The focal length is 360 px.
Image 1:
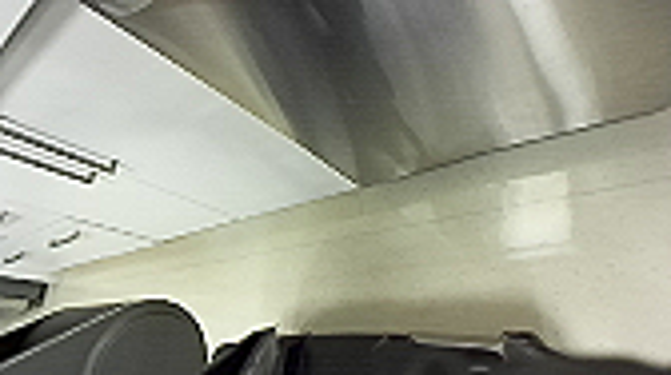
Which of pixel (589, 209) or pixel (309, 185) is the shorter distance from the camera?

pixel (589, 209)

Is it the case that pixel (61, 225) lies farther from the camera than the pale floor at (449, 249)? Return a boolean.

True

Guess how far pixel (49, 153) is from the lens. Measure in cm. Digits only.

81

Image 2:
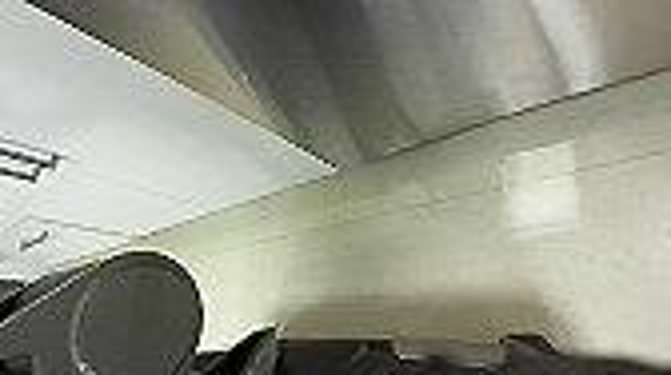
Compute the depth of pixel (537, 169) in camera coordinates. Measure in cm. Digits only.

68

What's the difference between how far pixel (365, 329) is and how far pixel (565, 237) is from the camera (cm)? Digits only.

16

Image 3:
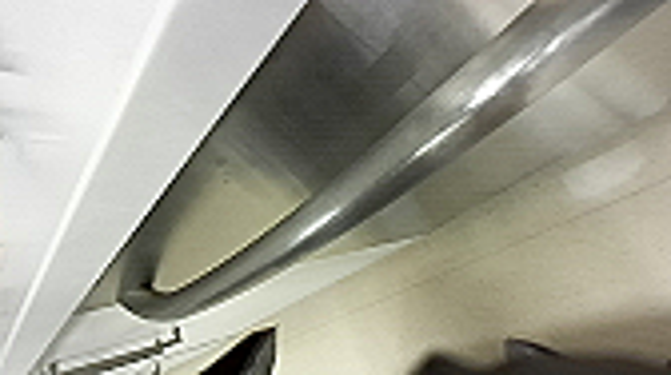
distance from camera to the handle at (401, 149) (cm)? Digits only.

16

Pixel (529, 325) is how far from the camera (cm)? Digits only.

80

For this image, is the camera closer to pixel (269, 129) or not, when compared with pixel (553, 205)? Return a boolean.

True

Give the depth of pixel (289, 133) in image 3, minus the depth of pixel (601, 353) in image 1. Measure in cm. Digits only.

-42

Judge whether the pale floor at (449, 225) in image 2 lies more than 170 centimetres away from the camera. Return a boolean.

False

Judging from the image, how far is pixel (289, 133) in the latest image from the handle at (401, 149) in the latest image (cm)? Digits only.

7

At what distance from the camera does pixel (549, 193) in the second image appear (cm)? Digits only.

65

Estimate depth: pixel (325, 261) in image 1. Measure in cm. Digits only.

104

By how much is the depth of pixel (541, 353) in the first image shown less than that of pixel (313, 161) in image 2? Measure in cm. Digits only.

37

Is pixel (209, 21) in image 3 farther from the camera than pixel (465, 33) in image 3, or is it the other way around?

pixel (465, 33) in image 3

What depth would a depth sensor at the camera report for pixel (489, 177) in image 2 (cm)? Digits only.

72

